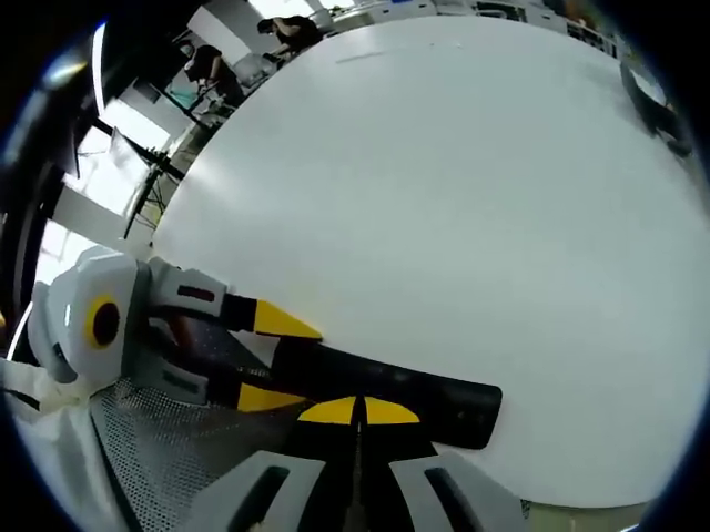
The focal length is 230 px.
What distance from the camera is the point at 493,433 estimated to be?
0.326ft

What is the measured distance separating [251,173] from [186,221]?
21.3 centimetres

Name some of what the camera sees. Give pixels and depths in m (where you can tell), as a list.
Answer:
- dark pot (653, 104)
- white table (444, 200): 0.158 m
- remote (438, 401): 0.110 m

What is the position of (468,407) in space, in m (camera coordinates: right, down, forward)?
(0.060, 0.066, 0.102)

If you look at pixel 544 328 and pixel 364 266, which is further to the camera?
pixel 364 266

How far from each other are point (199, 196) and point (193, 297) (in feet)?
1.33

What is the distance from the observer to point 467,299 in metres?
0.13

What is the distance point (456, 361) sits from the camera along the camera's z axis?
0.407 feet

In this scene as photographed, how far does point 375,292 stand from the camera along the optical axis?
0.16m

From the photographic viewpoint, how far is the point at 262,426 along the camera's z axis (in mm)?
152

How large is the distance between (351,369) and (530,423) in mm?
120

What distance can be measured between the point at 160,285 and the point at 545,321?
0.24 m

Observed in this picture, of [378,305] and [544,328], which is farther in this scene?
[378,305]

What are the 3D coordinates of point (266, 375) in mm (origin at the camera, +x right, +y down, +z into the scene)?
(-73, 73, 169)

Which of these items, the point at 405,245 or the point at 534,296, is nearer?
the point at 534,296

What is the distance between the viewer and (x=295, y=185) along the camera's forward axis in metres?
0.24

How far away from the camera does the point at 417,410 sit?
0.11 meters

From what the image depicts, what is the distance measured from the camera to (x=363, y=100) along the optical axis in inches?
9.87
